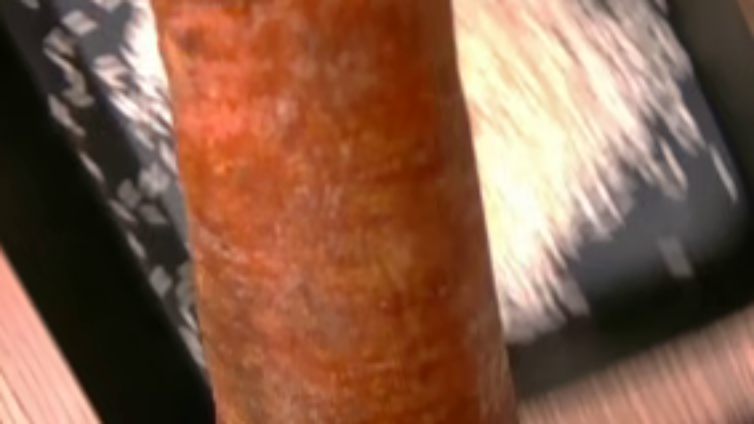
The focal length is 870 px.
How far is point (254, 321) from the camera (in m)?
0.071
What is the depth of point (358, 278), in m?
0.068
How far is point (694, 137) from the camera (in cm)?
21.9
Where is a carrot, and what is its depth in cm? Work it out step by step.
Position in the image: (337, 276)
Opposite edges: (195, 294), (485, 248)
Apparent size = sqrt((485 - 195)^2 + (294 - 248)^2) = 294 px
Physical size: about 2.5 cm
Distance = focal length * physical size / apparent size = 870 * 2.5 / 294 = 7.4 cm
